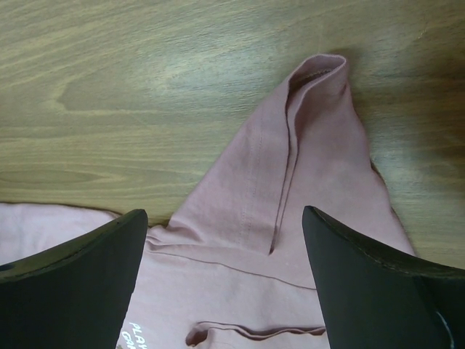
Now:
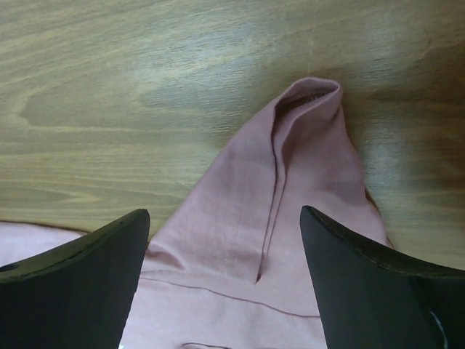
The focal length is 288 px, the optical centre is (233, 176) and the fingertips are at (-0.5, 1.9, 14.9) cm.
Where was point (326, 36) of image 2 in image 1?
[334, 21]
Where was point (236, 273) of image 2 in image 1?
[251, 244]
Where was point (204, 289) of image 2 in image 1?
[220, 264]
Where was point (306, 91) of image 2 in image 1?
[316, 69]
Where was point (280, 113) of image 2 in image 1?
[293, 89]
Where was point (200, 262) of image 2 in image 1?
[217, 234]
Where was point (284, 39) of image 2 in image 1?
[297, 24]
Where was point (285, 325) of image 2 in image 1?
[296, 299]
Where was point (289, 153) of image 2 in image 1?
[301, 127]
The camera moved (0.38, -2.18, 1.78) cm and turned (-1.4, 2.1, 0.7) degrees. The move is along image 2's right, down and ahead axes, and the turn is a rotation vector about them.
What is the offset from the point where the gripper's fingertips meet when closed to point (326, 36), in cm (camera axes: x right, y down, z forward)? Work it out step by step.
Match in image 1: (334, 21)
Lens distortion: small, but the point shifts too little to triangulate reliably
Depth ≈ 13.3 cm
Right of the camera = (x − centre x) × depth ÷ focal length = (326 − 233) × 13.3 ÷ 288 = 4.3 cm
Down from the camera = (y − centre y) × depth ÷ focal length = (36 − 176) × 13.3 ÷ 288 = -6.5 cm
Offset = (right, down, depth) − fingertips = (4.3, -6.5, 13.3) − (-0.5, 1.9, 14.9) = (4.8, -8.4, -1.6) cm
Would closing now pinch that exact spot? no
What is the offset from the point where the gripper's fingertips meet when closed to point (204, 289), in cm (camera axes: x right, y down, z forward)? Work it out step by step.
Match in image 1: (220, 264)
Lens distortion: small
Without the rotation = (220, 264) rotated by (1.4, -2.1, -0.7) degrees = (211, 257)
Disparity in y = 257 − 289 = -32 px
Pixels from centre = 257 − 176 = 81 px
Depth = (focal length × move down − pixels from centre × move ahead) ÷ disparity = (288 × (-2.18) − 81 × 1.78) ÷ (-32) = (-627.84 − 144.18) ÷ (-32) = -772.02 ÷ (-32) = 24.1 cm
Right of the camera = (x − centre x) × depth ÷ focal length = (204 − 233) × 24.1 ÷ 288 = -2.4 cm
Down from the camera = (y − centre y) × depth ÷ focal length = (289 − 176) × 24.1 ÷ 288 = 9.5 cm
Offset = (right, down, depth) − fingertips = (-2.4, 9.5, 24.1) − (-0.5, 1.9, 14.9) = (-1.9, 7.6, 9.2) cm
Would closing now pinch that exact spot? no
